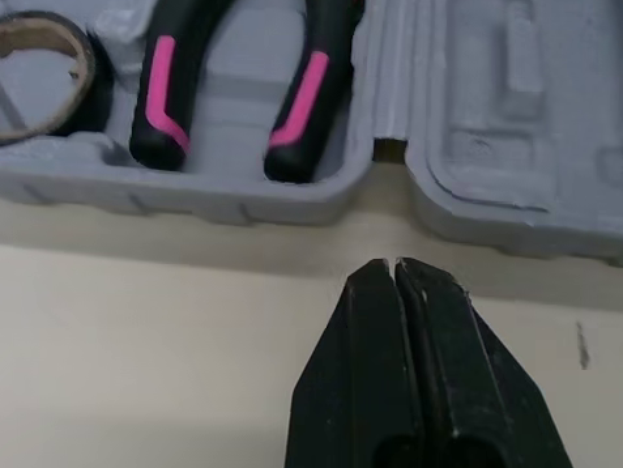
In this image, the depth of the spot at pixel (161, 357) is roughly one hundred twenty millimetres.
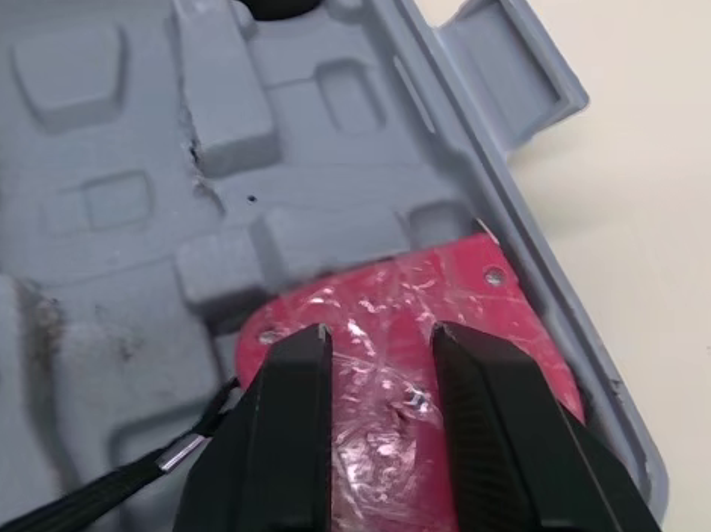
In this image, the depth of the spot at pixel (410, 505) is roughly ninety millimetres.
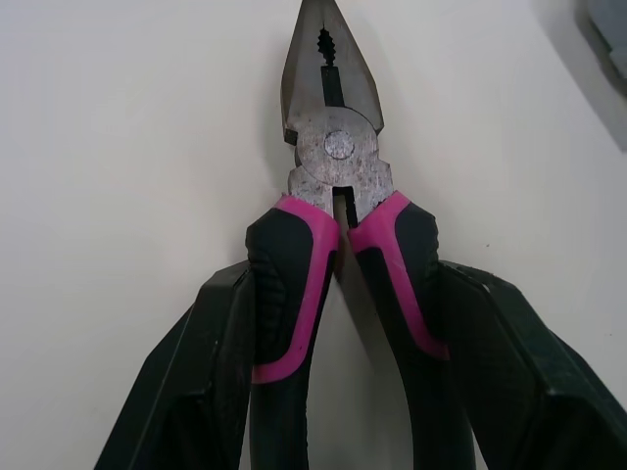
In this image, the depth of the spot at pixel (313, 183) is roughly ninety-four millimetres.
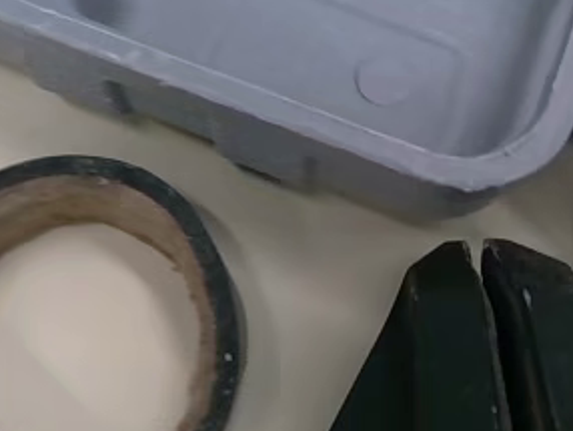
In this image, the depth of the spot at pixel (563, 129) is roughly eighty-four millimetres.
